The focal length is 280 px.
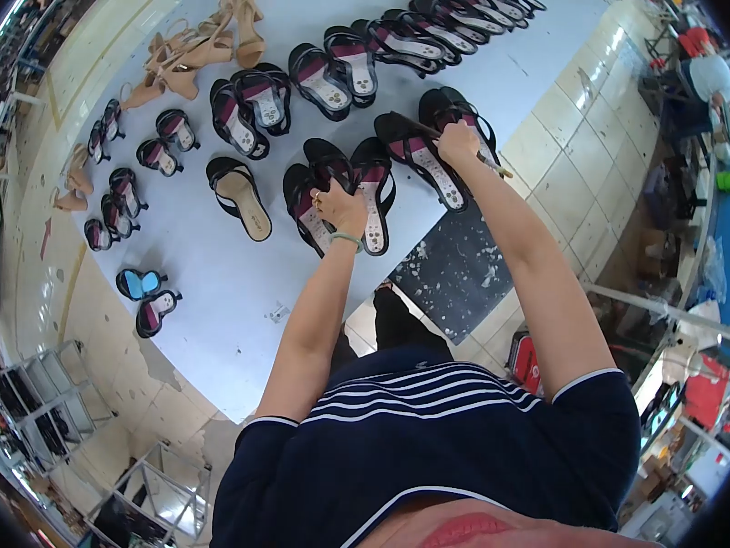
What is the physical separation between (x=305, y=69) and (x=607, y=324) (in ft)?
5.839

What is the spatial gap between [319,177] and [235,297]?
34.7cm

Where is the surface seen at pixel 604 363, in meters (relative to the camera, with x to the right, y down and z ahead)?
(0.234, 0.091, 0.187)

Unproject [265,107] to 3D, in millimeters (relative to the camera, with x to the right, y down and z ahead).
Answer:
(-196, -329, 460)

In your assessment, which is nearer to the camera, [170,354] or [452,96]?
[452,96]

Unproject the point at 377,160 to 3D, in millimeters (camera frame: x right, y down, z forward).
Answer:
(27, -234, 543)

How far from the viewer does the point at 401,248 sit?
0.616m

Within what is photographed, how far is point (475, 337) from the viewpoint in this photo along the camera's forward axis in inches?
54.59

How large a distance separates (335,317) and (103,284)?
219.4cm

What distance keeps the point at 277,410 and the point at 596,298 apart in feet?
6.446

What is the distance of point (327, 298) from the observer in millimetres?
401

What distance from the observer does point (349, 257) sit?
0.435 meters

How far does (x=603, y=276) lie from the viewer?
4.274ft

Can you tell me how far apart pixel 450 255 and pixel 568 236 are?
1.164 meters

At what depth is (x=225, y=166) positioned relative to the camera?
1.850ft

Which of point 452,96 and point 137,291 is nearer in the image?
point 452,96

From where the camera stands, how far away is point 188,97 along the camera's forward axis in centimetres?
53.5

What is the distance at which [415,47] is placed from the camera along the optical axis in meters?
0.442

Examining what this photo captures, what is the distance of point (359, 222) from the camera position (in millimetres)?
465

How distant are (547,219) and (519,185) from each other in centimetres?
26.2
